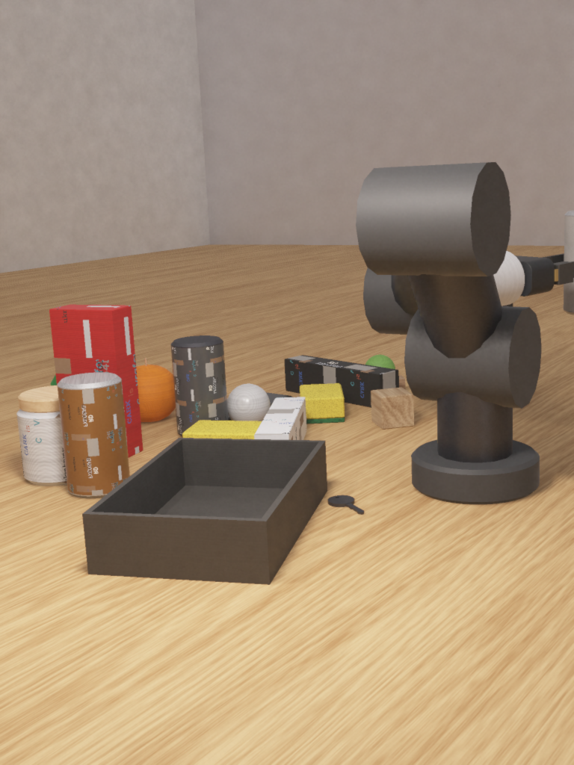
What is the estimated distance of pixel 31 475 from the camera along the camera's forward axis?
3.462 ft

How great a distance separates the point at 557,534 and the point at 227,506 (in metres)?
0.31

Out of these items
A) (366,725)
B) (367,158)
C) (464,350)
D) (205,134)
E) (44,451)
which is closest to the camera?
(366,725)

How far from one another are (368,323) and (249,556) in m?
1.33

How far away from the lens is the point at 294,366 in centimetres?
143.4

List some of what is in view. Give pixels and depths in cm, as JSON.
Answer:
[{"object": "box", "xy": [341, 373], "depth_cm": 136.2}, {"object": "sponge", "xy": [323, 403], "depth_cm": 125.4}]

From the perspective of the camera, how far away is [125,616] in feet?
2.40

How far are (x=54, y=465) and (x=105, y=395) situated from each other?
0.12 m

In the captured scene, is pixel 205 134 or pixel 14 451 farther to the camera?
pixel 205 134

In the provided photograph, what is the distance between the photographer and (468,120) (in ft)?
12.42

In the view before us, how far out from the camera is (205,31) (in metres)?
4.44

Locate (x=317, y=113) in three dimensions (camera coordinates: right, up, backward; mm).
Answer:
(131, 1163, -4179)

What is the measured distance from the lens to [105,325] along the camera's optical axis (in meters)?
1.11

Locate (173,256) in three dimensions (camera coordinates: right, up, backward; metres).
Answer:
(-0.478, 0.529, -4.065)

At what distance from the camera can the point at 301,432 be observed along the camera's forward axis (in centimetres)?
116.7

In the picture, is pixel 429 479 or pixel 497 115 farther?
pixel 497 115

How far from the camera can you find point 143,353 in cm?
183.1

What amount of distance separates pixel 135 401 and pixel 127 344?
71 millimetres
